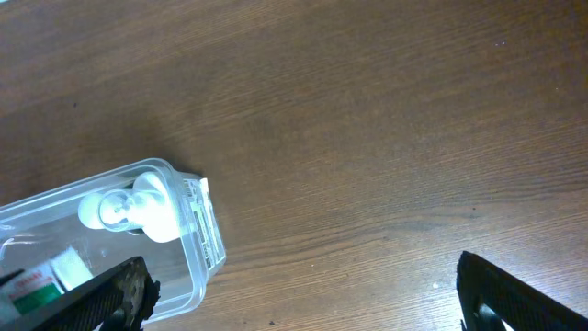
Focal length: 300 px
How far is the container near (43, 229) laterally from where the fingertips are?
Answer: Left by 12.4 in
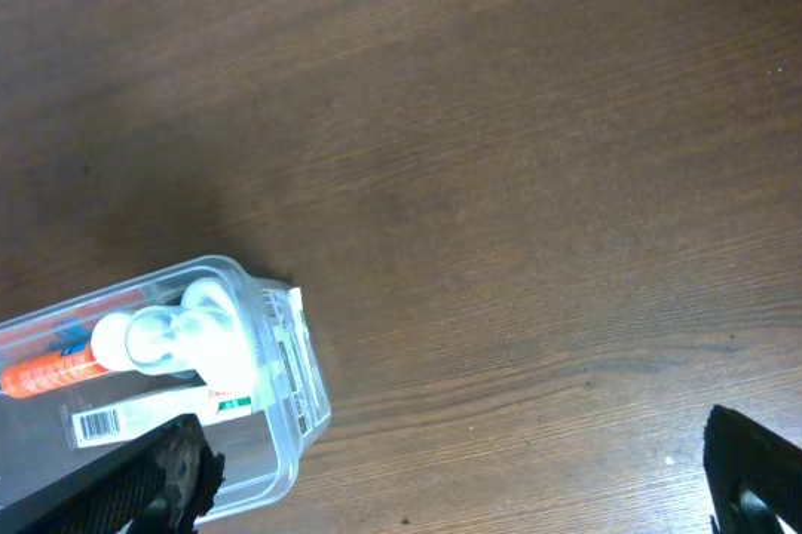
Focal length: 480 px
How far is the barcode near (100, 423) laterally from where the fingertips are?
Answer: Left by 8.5 in
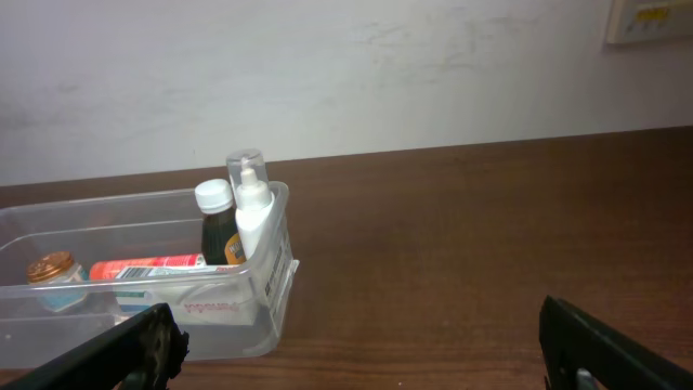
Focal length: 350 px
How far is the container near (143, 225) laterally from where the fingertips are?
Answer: Left by 8.3 in
